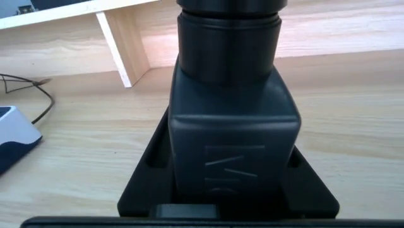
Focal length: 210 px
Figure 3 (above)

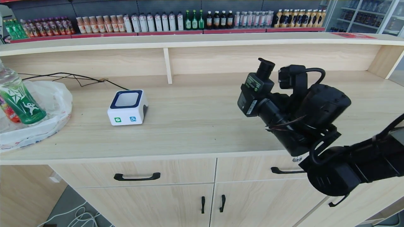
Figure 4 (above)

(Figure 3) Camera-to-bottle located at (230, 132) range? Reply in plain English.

Roughly 2.3 in.

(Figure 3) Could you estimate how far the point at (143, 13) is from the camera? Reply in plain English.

18.5 in or so.

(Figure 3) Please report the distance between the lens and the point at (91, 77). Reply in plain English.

I'd estimate 22.5 in.

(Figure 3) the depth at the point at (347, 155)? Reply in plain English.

Maybe 8.9 in.

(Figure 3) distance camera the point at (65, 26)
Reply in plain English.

I'd say 21.2 in.

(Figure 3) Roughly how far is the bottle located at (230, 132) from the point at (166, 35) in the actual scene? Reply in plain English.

Somewhere around 18.6 in.

